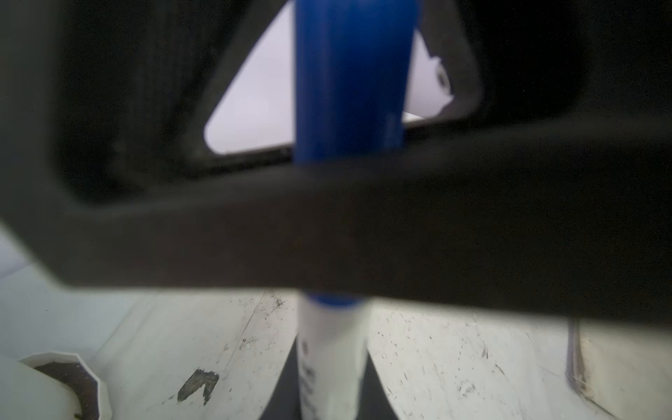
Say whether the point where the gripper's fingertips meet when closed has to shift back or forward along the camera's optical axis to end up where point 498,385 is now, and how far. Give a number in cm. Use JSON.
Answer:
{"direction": "forward", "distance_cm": 9.6}

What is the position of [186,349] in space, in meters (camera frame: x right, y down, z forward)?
(-0.136, 0.125, 0.221)

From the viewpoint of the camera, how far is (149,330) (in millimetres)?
235

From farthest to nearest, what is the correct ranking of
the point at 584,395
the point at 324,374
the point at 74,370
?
the point at 74,370, the point at 584,395, the point at 324,374

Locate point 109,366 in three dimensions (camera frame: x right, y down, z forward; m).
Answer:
(-0.201, 0.135, 0.213)

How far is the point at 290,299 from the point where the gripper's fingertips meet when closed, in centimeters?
16.7

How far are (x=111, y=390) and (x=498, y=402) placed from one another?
31.8 cm

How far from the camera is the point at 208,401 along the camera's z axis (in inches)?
7.58

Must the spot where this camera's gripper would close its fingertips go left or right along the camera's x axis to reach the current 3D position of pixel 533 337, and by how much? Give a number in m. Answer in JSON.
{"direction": "right", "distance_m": 0.185}

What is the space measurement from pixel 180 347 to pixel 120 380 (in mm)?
48

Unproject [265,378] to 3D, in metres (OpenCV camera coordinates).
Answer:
(-0.056, 0.137, 0.202)

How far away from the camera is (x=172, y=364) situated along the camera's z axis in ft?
0.697

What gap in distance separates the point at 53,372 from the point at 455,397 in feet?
1.103

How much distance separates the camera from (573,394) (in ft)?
0.606

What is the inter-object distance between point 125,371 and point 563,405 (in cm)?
36.3

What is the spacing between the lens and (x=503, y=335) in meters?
0.217

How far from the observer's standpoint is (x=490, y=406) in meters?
0.182

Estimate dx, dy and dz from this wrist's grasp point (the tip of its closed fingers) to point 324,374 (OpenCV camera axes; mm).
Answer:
(-2, -13, -39)

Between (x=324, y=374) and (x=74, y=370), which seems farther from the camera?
(x=74, y=370)

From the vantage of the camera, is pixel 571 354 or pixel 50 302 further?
pixel 50 302

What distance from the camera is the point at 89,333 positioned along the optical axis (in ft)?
0.771

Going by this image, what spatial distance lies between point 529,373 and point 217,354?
0.887 feet

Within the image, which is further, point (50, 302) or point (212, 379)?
point (50, 302)

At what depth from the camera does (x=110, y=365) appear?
0.702 feet

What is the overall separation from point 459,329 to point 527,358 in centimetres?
5.4

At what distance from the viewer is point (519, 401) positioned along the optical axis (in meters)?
0.183

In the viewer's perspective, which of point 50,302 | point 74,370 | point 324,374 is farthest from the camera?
point 50,302
